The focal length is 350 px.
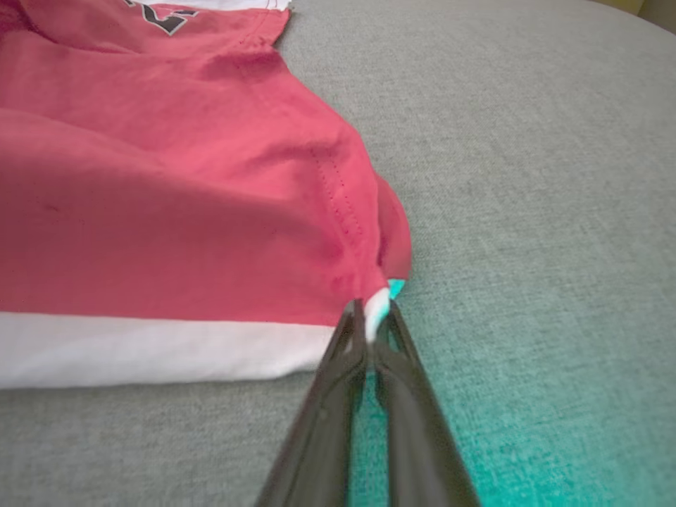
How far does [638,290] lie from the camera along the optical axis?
0.339 ft

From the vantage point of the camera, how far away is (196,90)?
0.145m

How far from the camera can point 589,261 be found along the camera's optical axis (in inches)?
4.33

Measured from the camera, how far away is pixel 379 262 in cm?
10.1

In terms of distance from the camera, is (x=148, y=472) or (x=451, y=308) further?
(x=451, y=308)

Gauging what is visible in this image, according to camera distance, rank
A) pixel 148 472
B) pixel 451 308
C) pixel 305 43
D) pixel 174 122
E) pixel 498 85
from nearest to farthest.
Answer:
1. pixel 148 472
2. pixel 451 308
3. pixel 174 122
4. pixel 498 85
5. pixel 305 43

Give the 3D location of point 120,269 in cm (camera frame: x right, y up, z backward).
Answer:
(-6.2, -0.5, -10.4)

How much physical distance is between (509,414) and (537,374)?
0.57 inches

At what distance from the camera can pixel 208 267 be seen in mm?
104

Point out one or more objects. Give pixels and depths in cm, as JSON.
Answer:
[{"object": "emblem", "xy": [165, 23], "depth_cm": 17.9}]

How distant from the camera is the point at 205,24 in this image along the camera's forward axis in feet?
0.623

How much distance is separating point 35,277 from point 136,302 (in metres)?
0.029

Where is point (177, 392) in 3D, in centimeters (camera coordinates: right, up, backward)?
(-4.2, -3.7, -9.1)

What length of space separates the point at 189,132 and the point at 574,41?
0.803 ft

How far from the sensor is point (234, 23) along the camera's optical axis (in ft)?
0.673

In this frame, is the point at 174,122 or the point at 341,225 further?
the point at 174,122

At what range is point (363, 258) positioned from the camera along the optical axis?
0.103 meters
